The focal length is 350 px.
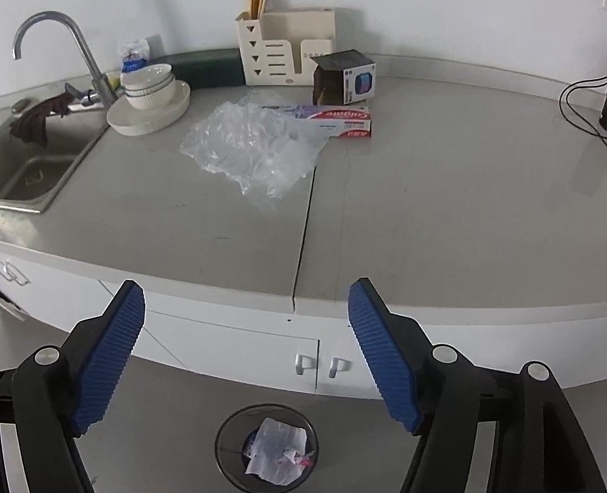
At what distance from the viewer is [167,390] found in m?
1.070

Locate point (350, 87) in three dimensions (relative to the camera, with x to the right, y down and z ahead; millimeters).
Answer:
(99, -304, 625)

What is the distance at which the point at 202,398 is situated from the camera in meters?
1.057

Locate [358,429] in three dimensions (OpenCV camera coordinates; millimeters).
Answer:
(191, 581, 988)

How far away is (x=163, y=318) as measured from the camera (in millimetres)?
661

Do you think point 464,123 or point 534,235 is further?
point 464,123

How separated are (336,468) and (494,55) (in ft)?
3.958

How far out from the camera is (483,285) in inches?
16.50

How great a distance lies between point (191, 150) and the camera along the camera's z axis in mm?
529

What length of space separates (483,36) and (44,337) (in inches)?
72.87

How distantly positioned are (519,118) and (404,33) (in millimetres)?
325

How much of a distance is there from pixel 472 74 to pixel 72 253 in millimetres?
924

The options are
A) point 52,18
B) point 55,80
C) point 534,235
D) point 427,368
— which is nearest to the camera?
point 427,368

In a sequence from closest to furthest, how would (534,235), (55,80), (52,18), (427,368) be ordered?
1. (427,368)
2. (534,235)
3. (52,18)
4. (55,80)

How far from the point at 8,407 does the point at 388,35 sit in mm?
851

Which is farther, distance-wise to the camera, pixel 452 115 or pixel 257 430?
pixel 257 430

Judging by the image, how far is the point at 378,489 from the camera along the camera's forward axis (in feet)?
2.848

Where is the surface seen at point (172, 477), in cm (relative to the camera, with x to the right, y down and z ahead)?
(-37.8, 76.5, 88.9)

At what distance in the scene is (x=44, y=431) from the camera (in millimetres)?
50

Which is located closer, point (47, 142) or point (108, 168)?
point (108, 168)

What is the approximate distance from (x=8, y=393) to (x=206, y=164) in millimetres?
506

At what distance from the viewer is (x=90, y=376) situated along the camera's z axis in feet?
0.241

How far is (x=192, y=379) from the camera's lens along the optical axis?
43.15 inches
